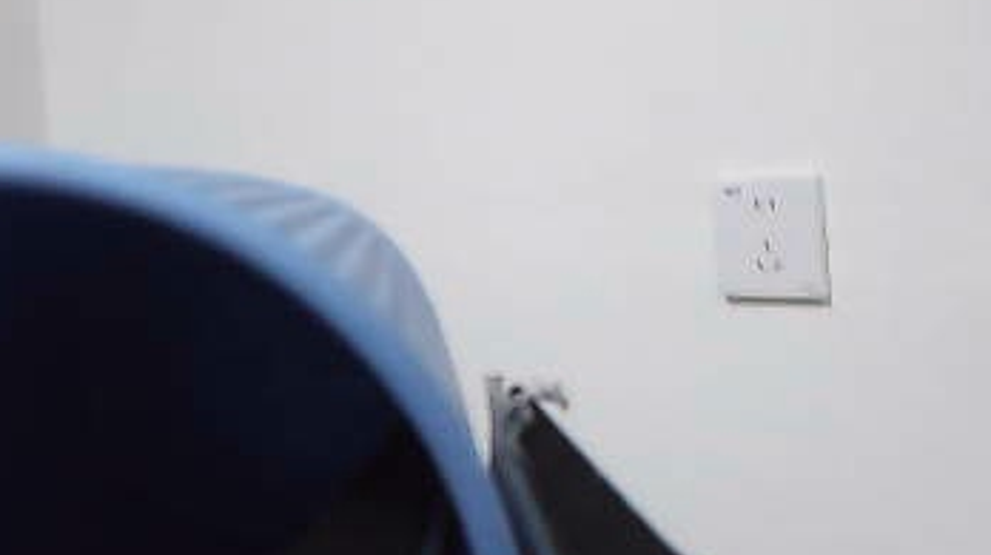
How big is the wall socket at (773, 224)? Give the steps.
True span ~ 9.2 cm
Endpoints: (773, 172), (773, 300)
Span in pixels = 300 - 172 = 128 px
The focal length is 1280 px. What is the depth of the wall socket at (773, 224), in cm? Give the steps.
Depth = focal length * true span / span in pixels = 1280 * 9.2 / 128 = 92.0 cm
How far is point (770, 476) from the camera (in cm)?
93.1
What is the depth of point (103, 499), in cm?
19.2
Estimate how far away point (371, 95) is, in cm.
113.5
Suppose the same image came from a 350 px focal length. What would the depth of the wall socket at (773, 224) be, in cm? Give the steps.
Depth = focal length * true span / span in pixels = 350 * 9.2 / 128 = 25.2 cm
